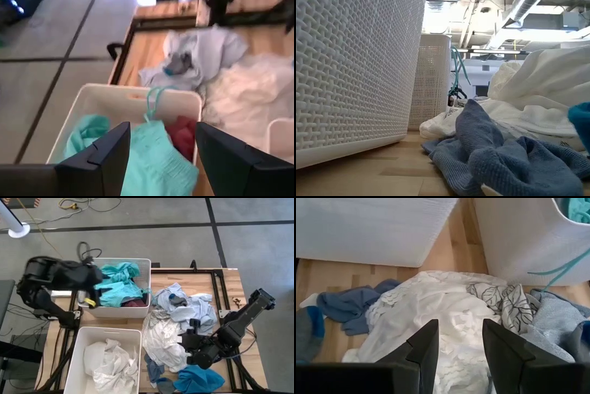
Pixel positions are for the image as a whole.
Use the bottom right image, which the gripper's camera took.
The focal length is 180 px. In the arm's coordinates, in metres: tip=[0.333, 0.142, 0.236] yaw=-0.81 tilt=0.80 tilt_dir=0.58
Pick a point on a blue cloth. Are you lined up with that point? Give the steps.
Blue cloth: at (352, 304)
Where the gripper would land if it went straight down: (423, 359)
Error right in the picture ≈ -0.132 m
Error up in the picture ≈ 0.089 m
Picture right, in the arm's axes = (cos(yaw), sin(yaw)) = (cos(-0.81), sin(-0.81)) = (0.689, -0.724)
Picture up, in the arm's axes = (-sin(yaw), cos(yaw)) = (0.724, 0.689)
Move = error right × picture right + error up × picture up = -0.132 × (0.689, -0.724) + 0.089 × (0.724, 0.689) = (-0.027, 0.157) m
Target = tip + move = (0.333, 0.142) + (-0.027, 0.157) = (0.306, 0.299) m
Length of the move = √((-0.027)² + 0.157²) = 0.159 m
Lined up (within 0.02 m)? 0.159 ≥ 0.02, so no
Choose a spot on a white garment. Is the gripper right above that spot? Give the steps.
White garment: at (429, 307)
Where the gripper would land if it went straight down: (423, 359)
Error right in the picture ≈ 0.002 m
Error up in the picture ≈ 0.085 m
Picture right, in the arm's axes = (cos(yaw), sin(yaw)) = (cos(-0.81), sin(-0.81)) = (0.689, -0.724)
Picture up, in the arm's axes = (-sin(yaw), cos(yaw)) = (0.724, 0.689)
Move = error right × picture right + error up × picture up = 0.002 × (0.689, -0.724) + 0.085 × (0.724, 0.689) = (0.063, 0.057) m
Target = tip + move = (0.333, 0.142) + (0.063, 0.057) = (0.396, 0.199) m
Length of the move = √(0.063² + 0.057²) = 0.085 m
Lined up (within 0.02 m)? 0.085 ≥ 0.02, so no
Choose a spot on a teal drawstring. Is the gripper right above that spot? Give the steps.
Teal drawstring: at (572, 264)
Where the gripper would land if it went straight down: (423, 359)
Error right in the picture ≈ 0.253 m
Error up in the picture ≈ 0.158 m
Picture right, in the arm's axes = (cos(yaw), sin(yaw)) = (cos(-0.81), sin(-0.81)) = (0.689, -0.724)
Picture up, in the arm's axes = (-sin(yaw), cos(yaw)) = (0.724, 0.689)
Move = error right × picture right + error up × picture up = 0.253 × (0.689, -0.724) + 0.158 × (0.724, 0.689) = (0.289, -0.074) m
Target = tip + move = (0.333, 0.142) + (0.289, -0.074) = (0.622, 0.068) m
Length of the move = √(0.289² + (-0.074)²) = 0.298 m
Lined up (within 0.02 m)? 0.298 ≥ 0.02, so no
